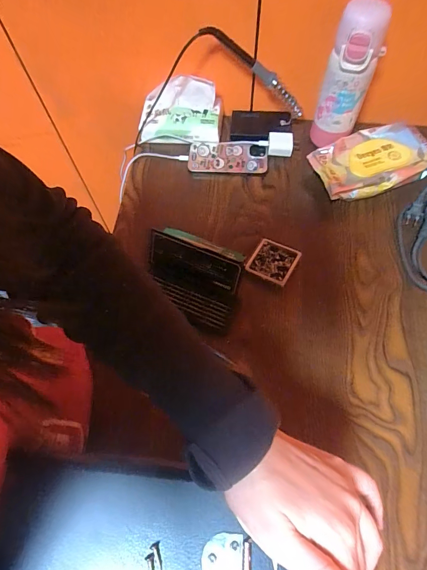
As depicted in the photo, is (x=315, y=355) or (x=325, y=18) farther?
(x=325, y=18)

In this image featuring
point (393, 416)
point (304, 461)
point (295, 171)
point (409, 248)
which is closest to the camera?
point (304, 461)

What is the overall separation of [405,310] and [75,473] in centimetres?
44.9

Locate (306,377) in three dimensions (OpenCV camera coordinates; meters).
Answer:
(0.122, 0.122, 0.454)

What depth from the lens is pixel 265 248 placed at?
531 millimetres

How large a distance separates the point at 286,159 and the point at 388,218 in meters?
0.194

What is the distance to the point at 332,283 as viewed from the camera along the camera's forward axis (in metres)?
0.502

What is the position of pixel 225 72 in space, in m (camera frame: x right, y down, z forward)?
(0.019, -0.332, 0.545)

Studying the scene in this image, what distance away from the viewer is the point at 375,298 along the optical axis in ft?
1.622

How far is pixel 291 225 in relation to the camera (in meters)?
0.547

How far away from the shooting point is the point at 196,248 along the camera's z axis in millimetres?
497

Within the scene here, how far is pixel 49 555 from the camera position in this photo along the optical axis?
223 millimetres

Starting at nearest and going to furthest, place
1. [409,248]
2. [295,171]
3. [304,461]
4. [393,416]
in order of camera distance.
[304,461]
[393,416]
[409,248]
[295,171]

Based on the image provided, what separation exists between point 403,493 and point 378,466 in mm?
36

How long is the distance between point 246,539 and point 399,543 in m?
0.277

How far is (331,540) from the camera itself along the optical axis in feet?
0.591

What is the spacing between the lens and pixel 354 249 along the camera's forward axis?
0.526m

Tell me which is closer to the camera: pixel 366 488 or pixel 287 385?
pixel 366 488

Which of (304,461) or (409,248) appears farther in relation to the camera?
(409,248)

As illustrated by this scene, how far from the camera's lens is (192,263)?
507 millimetres

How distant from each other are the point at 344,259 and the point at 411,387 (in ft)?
0.640

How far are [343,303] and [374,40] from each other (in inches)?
13.02

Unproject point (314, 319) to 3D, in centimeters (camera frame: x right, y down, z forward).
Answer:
(14.2, 4.8, 48.5)
